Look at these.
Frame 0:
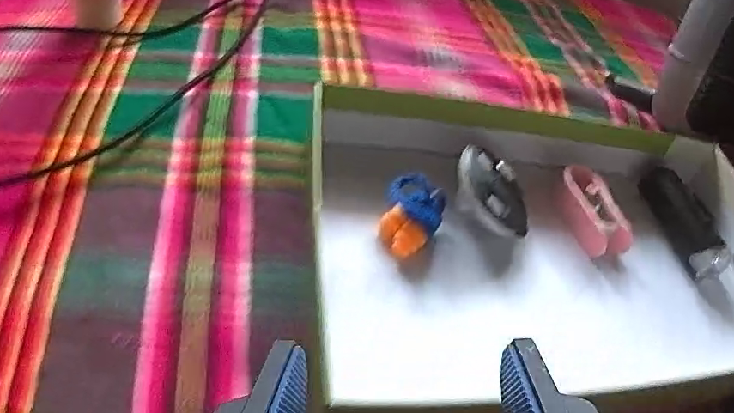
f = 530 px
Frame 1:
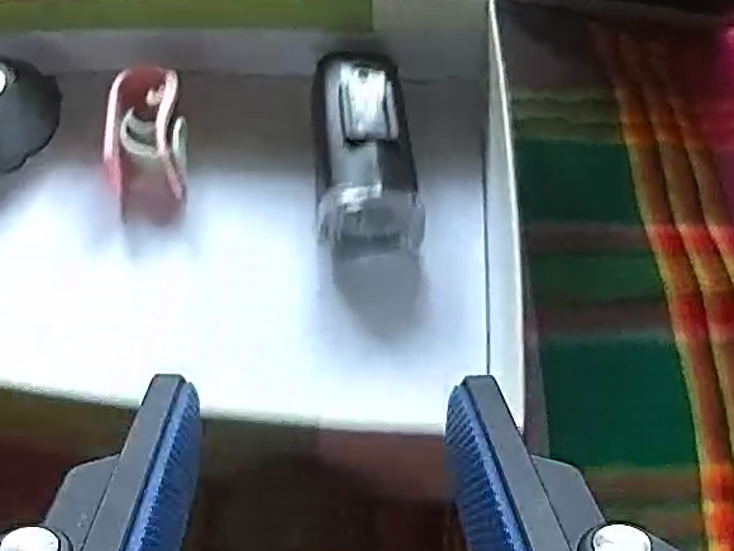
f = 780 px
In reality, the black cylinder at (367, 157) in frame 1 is 0.026 m wide.
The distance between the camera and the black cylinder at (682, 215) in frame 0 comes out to 0.256 m.
